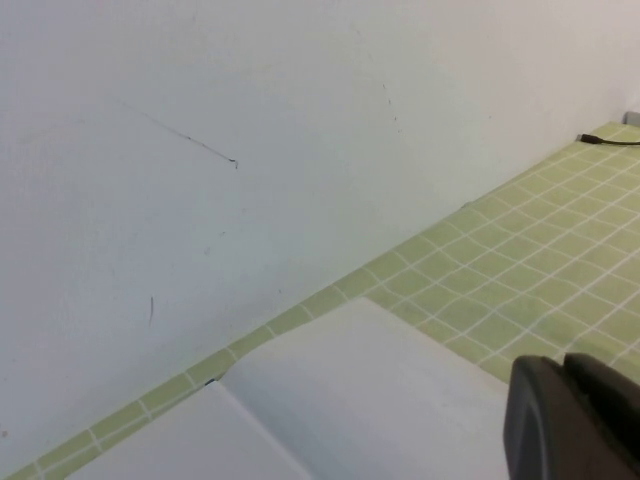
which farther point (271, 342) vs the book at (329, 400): point (271, 342)
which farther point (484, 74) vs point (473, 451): point (484, 74)
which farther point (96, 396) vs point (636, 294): point (636, 294)
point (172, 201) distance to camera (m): 0.53
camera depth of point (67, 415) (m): 0.56
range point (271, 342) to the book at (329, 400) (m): 0.11
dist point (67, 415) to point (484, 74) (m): 0.61
